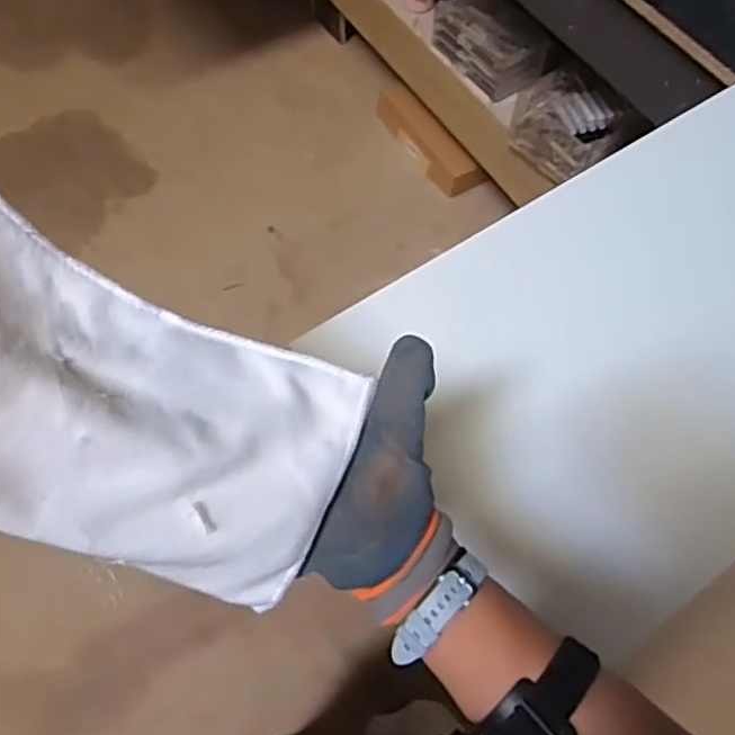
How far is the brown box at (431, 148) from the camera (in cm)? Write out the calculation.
Edge pixels: (382, 90), (469, 189)
Real size ≈ 33.5 cm
Size in the image = √((469 − 382)² + (189 − 90)²) = 132 px
Focal length ≈ 700 px
Distance = focal length × real size ÷ size in the image = 700 × 33.5 ÷ 132 = 177.7 cm
